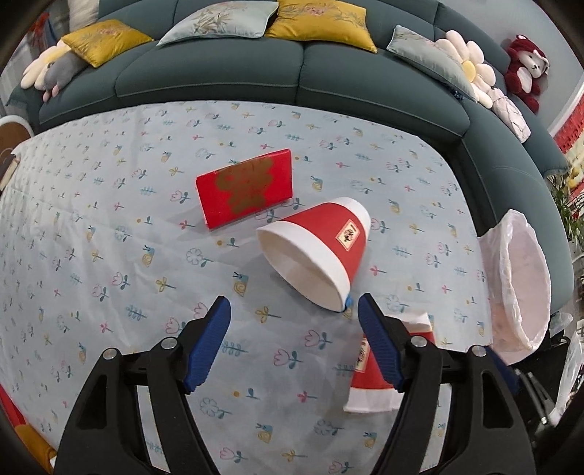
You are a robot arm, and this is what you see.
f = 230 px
The z-distance from the camera to the spot at pixel (142,231) is 192 mm.
Going straight from the spot at pixel (111,208) to the spot at pixel (142,231) covers 63 mm.
Of the spot at pixel (414,262) and the spot at pixel (434,81), the shallower in depth is the spot at pixel (414,262).
The z-distance from the camera to the spot at pixel (416,173) is 281 mm.
Taking depth into account, the spot at pixel (434,81) and the spot at pixel (394,227) are 869 mm apart.
The estimated distance from the spot at pixel (371,334) to the spot at pixel (414,262) is 157 mm.
Looking through the camera, the spot at pixel (371,334) is about 92 mm away.
